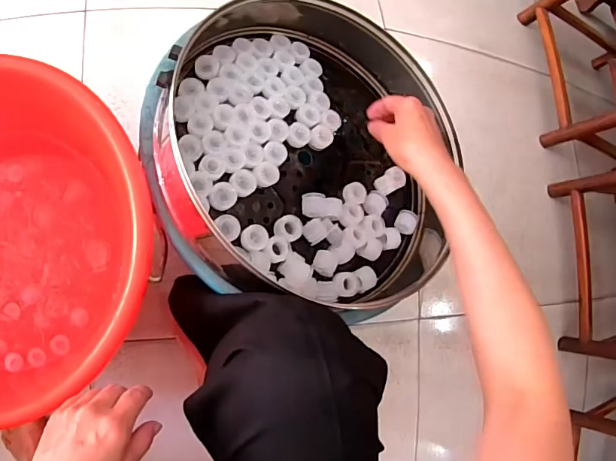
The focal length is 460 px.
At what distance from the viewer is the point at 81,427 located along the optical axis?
0.852ft

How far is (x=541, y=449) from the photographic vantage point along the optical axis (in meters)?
0.249

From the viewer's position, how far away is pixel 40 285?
525 mm

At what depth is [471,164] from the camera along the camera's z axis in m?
0.906

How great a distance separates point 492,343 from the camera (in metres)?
0.332

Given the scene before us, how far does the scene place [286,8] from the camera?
0.506 metres

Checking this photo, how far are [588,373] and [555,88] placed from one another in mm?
707

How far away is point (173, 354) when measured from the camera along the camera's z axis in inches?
27.72

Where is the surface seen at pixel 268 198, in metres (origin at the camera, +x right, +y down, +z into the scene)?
(-0.038, -0.032, 0.457)

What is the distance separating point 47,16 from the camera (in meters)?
0.670

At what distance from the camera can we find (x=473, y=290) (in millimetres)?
358

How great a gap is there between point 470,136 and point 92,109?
0.765 m

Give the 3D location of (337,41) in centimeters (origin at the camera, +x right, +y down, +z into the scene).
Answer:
(4.3, -22.0, 50.7)

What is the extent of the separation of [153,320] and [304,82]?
436 millimetres

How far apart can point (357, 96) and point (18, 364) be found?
51.8 centimetres

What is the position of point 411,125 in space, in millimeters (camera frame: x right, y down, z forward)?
(99, -98, 418)
